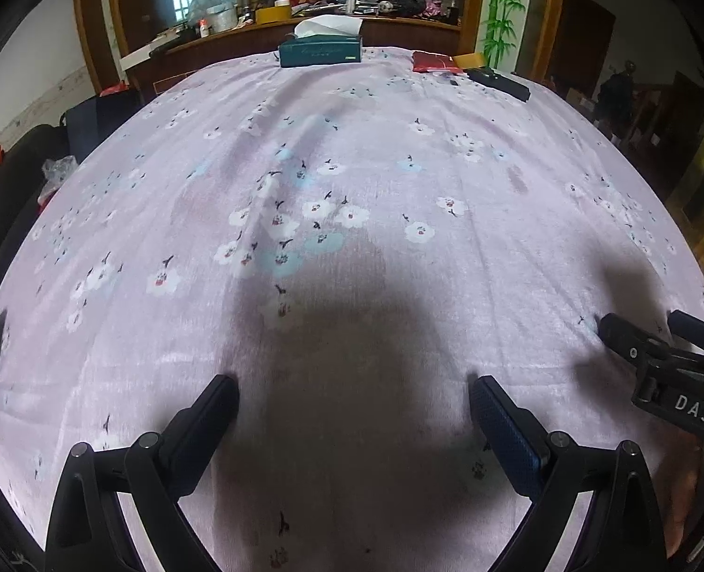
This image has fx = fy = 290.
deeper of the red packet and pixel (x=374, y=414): The red packet.
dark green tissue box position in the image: (x=320, y=50)
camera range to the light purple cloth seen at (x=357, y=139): 223 mm.
